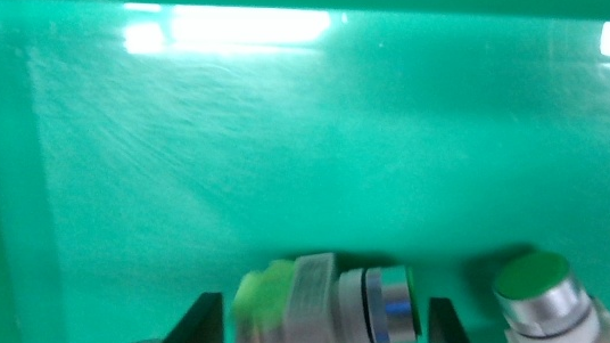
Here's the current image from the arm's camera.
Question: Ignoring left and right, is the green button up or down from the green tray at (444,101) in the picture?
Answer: down

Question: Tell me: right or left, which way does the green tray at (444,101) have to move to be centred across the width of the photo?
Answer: left

